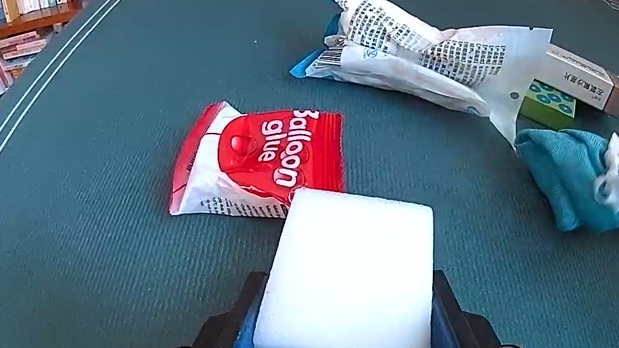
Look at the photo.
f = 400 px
### Please compare the blue cloth at pixel <566, 159> and the white sponge block and say which is nearer to the camera.
the white sponge block

### How long does the red Balloon glue packet measure from end to end (meters)?
0.069 m

### So how far is the blue cloth at pixel <566, 159> from the red Balloon glue packet at pixel <237, 165> (meters)?
0.142 m

### For this image, determine the depth of the red Balloon glue packet. Measure in meters.
0.154 m

